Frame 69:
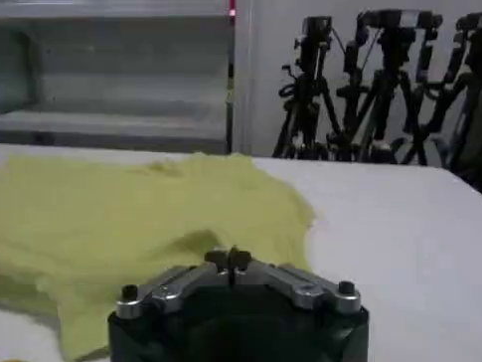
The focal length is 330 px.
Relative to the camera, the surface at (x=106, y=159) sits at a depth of 58.3 cm.
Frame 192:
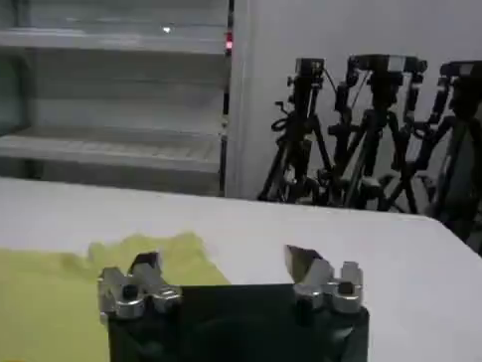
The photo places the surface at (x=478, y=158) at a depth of 107.2 cm.
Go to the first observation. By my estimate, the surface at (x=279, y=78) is 144.1 cm from the camera.
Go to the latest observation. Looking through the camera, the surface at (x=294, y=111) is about 114.9 cm away.
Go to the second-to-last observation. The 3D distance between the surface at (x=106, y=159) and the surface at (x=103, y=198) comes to 16.8 cm.
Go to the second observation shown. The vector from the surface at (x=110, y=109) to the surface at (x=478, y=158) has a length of 137.0 cm.
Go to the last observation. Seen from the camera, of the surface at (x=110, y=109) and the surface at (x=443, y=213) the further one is the surface at (x=110, y=109).
